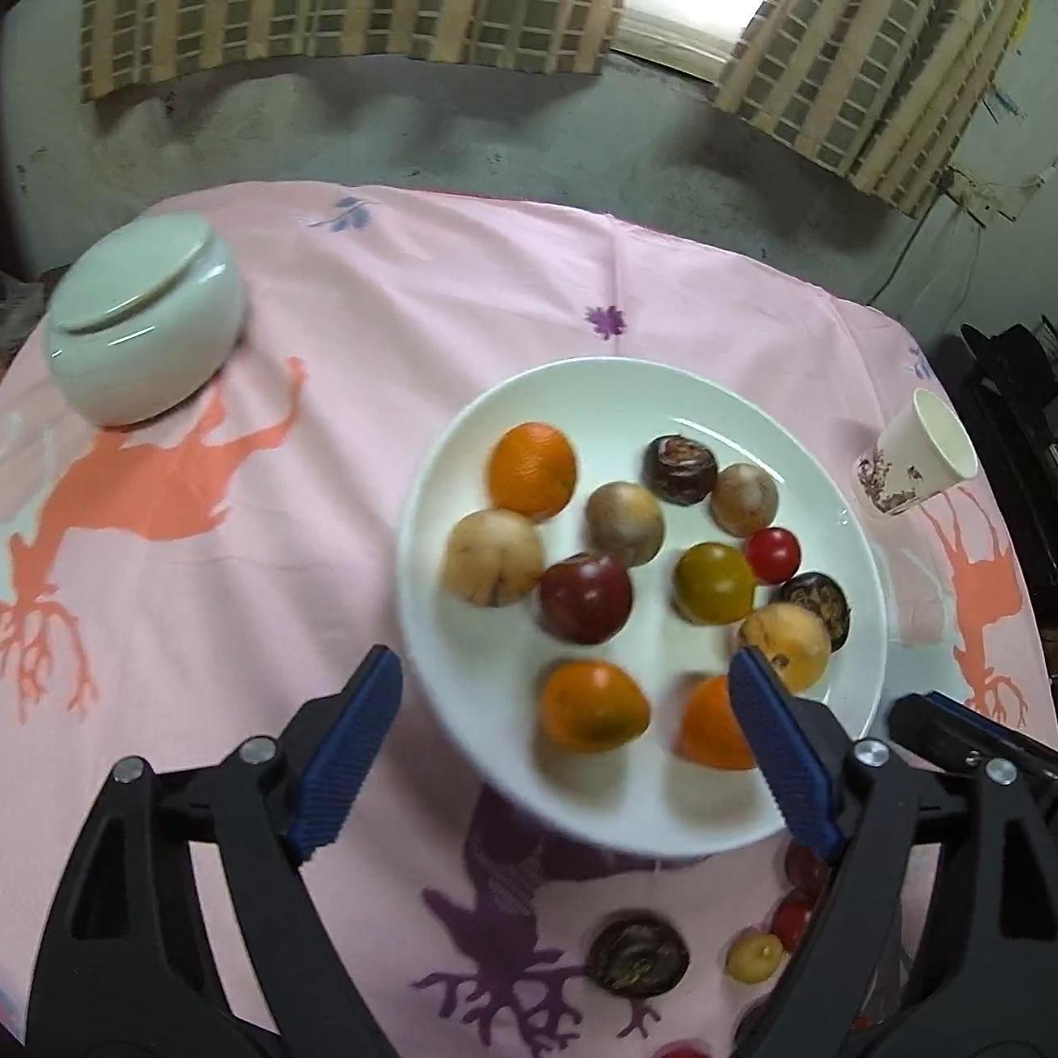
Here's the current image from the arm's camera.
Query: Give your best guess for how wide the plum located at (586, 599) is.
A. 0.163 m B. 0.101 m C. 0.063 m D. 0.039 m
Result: D. 0.039 m
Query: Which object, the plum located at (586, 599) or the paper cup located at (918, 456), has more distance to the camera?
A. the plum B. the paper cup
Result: B. the paper cup
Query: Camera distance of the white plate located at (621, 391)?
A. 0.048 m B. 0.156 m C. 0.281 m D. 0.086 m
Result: C. 0.281 m
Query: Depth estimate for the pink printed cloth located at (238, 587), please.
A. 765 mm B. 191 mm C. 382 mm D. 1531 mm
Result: B. 191 mm
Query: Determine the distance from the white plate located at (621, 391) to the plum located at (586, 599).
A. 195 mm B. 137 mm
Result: B. 137 mm
